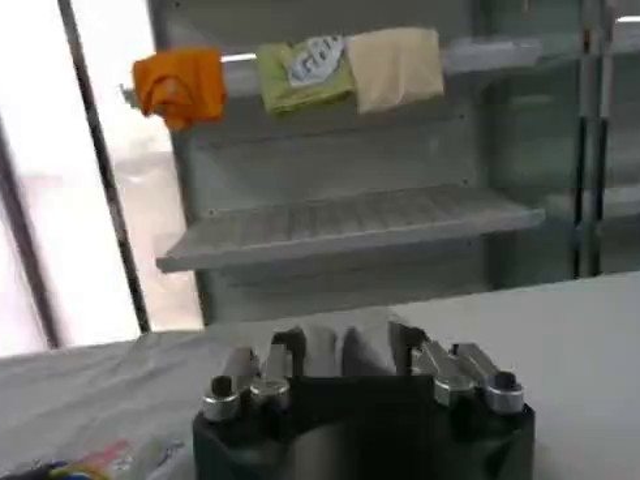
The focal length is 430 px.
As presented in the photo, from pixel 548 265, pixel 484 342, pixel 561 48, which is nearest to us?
pixel 484 342

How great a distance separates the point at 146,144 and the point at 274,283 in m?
0.66

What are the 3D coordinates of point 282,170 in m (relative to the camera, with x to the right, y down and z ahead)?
(-0.114, -0.211, 1.324)

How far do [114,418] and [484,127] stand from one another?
1.24 metres

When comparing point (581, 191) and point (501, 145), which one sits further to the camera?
point (501, 145)

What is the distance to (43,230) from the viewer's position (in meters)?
1.62

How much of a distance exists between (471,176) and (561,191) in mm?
416

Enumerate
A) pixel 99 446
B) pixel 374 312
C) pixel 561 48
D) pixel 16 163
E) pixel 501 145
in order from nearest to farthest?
pixel 99 446 < pixel 374 312 < pixel 561 48 < pixel 501 145 < pixel 16 163

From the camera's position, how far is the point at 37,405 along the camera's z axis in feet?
1.18

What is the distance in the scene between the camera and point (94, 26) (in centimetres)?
143.0

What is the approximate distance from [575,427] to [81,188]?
1.69 metres

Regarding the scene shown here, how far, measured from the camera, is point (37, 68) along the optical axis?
58.29 inches

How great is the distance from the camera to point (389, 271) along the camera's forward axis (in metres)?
1.37

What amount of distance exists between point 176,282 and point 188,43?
82.8 cm

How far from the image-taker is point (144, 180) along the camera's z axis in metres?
1.55

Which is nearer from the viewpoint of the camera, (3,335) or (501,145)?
(501,145)

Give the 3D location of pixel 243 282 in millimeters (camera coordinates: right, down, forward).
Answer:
(-243, 135, 1383)

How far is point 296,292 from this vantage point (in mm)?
1391

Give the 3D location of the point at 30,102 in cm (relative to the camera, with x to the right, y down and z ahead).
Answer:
(-98.5, -46.7, 151.0)

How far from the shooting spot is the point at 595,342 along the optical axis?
0.34m

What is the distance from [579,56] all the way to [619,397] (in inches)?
30.13

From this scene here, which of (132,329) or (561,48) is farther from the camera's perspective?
(132,329)

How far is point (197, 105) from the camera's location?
0.90 m
